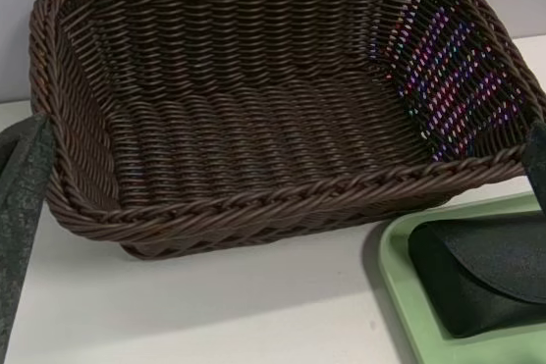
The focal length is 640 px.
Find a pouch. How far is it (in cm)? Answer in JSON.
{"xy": [494, 271], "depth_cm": 37.8}
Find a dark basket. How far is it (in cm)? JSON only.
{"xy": [239, 214], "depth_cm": 32.4}
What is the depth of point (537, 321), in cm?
38.5
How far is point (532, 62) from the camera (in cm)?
55.2
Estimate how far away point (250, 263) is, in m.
0.415
